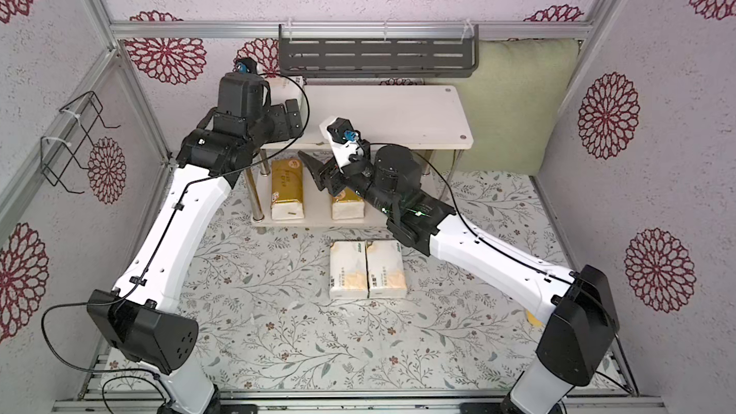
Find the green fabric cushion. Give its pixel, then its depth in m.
(508, 105), 1.001 m
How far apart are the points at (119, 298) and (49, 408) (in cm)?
57.1
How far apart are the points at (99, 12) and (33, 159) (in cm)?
40.1
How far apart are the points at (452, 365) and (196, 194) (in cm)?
67.3
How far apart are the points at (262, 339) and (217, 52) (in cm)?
73.1
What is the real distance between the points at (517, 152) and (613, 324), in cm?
68.7
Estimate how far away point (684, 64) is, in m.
0.73
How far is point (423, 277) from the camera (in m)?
0.96
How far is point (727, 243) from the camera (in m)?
0.66
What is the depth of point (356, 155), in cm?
62.1
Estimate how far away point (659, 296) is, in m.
0.79
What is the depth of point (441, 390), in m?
0.81
